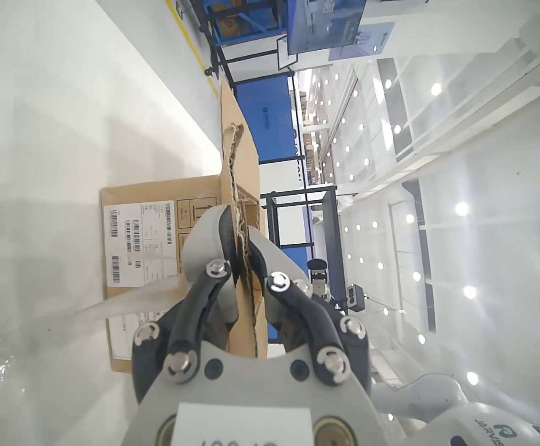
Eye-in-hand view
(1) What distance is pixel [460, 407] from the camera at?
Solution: It's 0.37m away.
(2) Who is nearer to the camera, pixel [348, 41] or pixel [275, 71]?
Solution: I'd say pixel [348, 41].
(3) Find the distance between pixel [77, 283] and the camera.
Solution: Its depth is about 0.21m.
